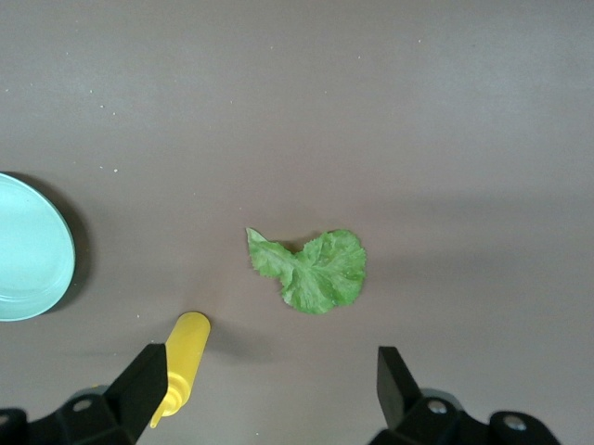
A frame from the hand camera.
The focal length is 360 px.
If the picture stays fixed, which way must the frame move to put the yellow squeeze bottle at x=187, y=342 in the centre, right or left?
[a] left
[b] right

a

Imagine wiping the image blank with a sideways stroke beginning at the left border. Does the mint-green plate at x=35, y=238 vanish ahead of the centre point?
[a] yes
[b] no

a

Which side of centre would the yellow squeeze bottle at x=187, y=342 appear on in a copy of this photo wrongly mirrored left-to-right twice, right or left?
[a] left
[b] right

a

